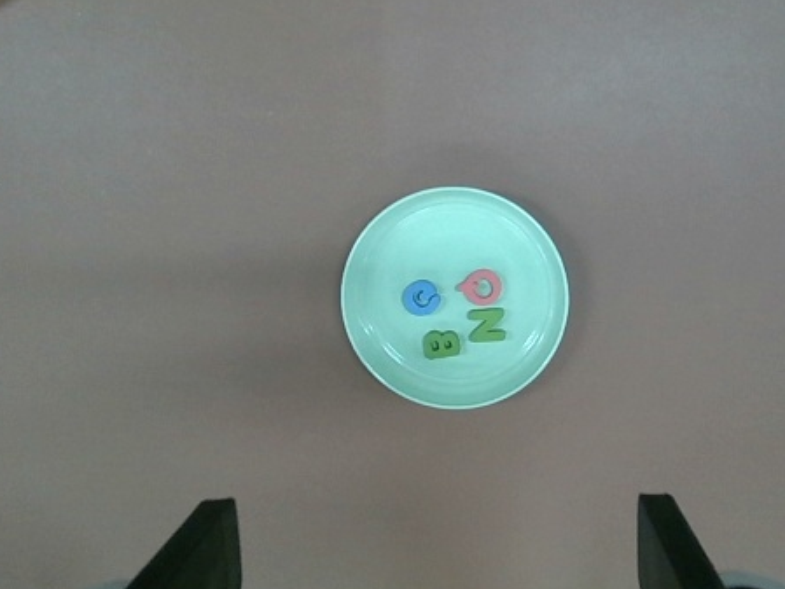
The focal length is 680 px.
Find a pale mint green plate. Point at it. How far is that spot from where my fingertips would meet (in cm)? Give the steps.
Where the fingertips would meet: pixel (438, 507), depth ≈ 16.4 cm
Pale mint green plate: pixel (446, 355), depth ≈ 61.5 cm
Ahead = object depth - fingertip depth = 61.5 - 16.4 = 45.1 cm
Right of the fingertips ≈ -2.2 cm
Down from the fingertips ≈ 2.6 cm
Total distance = sqrt(ahead^2 + right^2 + down^2) = sqrt(45.1^2 + (-2.2)^2 + 2.6^2) = 45.2 cm
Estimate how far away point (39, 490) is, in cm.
65.9
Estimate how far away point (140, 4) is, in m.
0.584
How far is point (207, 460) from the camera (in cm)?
64.8
